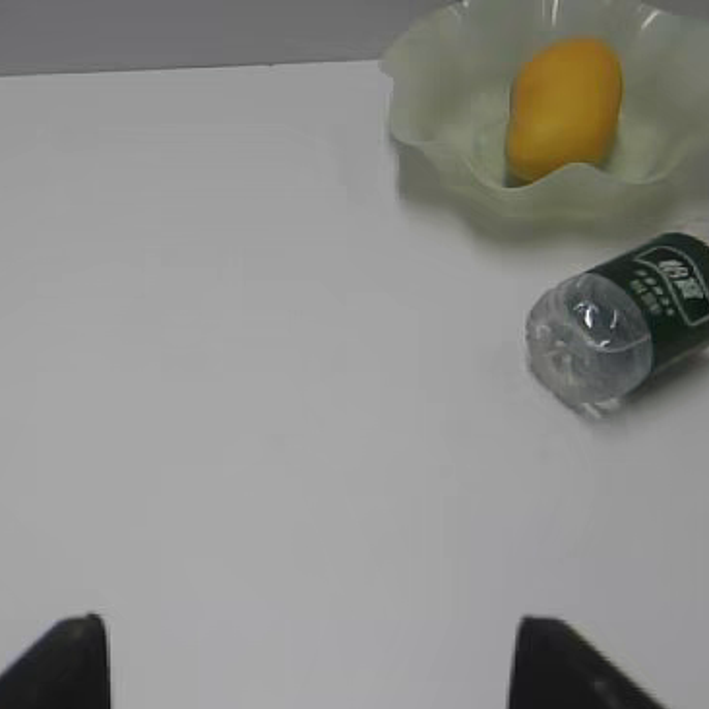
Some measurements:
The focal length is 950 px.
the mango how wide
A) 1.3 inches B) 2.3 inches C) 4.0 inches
B)
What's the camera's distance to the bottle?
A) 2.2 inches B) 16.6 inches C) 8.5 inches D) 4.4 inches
B)
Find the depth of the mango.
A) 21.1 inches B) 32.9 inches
A)
